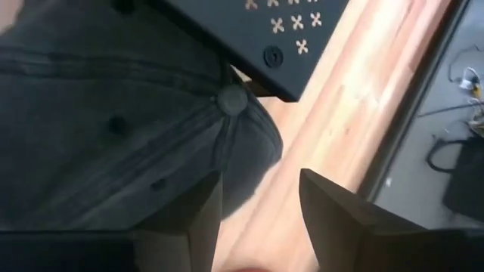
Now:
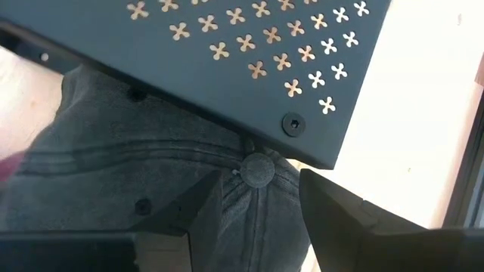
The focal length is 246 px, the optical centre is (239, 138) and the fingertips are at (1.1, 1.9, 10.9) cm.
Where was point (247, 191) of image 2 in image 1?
[221, 117]
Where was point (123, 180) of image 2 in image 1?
[99, 96]
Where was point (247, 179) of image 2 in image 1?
[222, 107]
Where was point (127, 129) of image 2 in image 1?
[111, 43]
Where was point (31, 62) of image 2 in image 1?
out of view
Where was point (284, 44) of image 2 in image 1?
out of view
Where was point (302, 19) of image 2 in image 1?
out of view
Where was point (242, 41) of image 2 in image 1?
out of view
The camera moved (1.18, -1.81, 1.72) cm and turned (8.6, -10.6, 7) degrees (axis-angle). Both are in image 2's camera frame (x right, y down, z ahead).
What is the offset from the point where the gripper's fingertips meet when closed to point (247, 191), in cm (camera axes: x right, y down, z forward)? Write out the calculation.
In image 1: (221, 117)
Lens distortion: small
With the camera's turn undone = (221, 117) rotated by (-8.6, 10.6, -7) degrees = (266, 154)
Parallax in y = 154 − 191 = -37 px
Pixels from centre = 154 − 138 = 16 px
Depth = (focal length × move down − pixels from centre × move ahead) / parallax = (246 × (-1.81) − 16 × 1.72) / (-37) = (-445.26 − 27.52) / (-37) = -472.78 / (-37) = 12.8 cm
Right of the camera = (x − centre x) × depth / focal length = (247 − 239) × 12.8 / 246 = 0.4 cm
Down from the camera = (y − centre y) × depth / focal length = (191 − 138) × 12.8 / 246 = 2.8 cm
Offset = (right, down, depth) − fingertips = (0.4, 2.8, 12.8) − (1.1, 1.9, 10.9) = (-0.7, 0.9, 1.9) cm
Between the fingers? maybe
